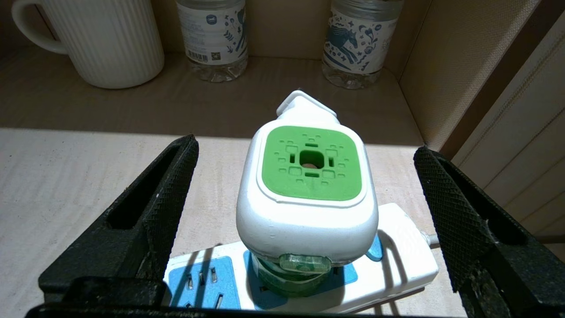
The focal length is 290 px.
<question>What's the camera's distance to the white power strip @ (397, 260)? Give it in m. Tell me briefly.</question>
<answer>Estimated at 0.162 metres.</answer>
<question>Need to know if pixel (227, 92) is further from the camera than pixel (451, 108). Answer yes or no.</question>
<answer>yes</answer>
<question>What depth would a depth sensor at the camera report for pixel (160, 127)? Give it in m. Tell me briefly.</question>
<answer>0.276 metres.</answer>
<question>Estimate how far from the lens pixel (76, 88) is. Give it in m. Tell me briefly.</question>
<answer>About 0.312 metres from the camera.</answer>
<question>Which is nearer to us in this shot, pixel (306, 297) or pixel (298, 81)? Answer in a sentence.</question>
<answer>Pixel (306, 297) is closer.</answer>
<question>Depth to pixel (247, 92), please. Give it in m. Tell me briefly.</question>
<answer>Around 0.318 metres.</answer>
